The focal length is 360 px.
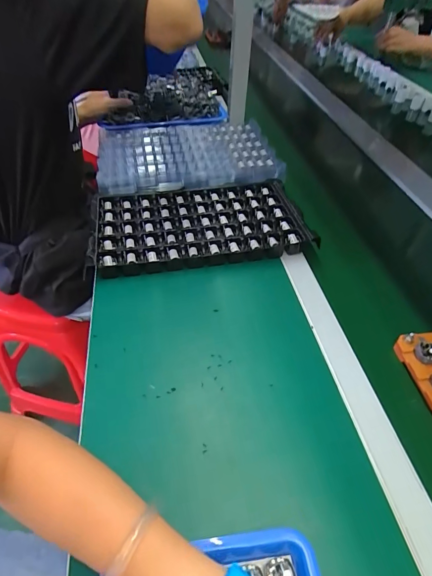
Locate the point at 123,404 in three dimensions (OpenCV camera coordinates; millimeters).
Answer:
(-105, 132, 408)

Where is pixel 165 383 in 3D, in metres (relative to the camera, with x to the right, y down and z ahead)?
(-0.060, 0.114, 0.429)

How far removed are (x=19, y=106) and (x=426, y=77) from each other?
153.5cm

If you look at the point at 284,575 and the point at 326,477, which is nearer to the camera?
the point at 284,575

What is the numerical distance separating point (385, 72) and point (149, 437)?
1491 mm

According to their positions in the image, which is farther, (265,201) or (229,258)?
(265,201)

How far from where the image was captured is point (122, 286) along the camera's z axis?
0.54 meters

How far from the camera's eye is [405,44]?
1315 millimetres

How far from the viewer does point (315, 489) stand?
1.219 ft

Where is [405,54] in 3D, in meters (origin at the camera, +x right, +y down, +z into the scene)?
(0.706, -0.869, 1.342)

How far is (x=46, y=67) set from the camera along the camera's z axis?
0.52 metres

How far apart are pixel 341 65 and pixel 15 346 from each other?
1.63m

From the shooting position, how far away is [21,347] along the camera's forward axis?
102.6 cm

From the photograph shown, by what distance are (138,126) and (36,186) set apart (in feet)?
0.88

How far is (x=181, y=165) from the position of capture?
72.5cm

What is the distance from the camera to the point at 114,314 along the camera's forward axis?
49.5cm

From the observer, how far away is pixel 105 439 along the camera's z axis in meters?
0.38

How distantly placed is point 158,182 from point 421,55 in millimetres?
1299

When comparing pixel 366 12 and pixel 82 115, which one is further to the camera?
pixel 366 12

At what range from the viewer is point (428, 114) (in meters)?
1.09

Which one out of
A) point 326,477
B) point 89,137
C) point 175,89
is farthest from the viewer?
point 89,137

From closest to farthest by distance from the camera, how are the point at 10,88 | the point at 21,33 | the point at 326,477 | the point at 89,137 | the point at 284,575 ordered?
the point at 284,575 → the point at 326,477 → the point at 21,33 → the point at 10,88 → the point at 89,137

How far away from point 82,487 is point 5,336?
0.71m
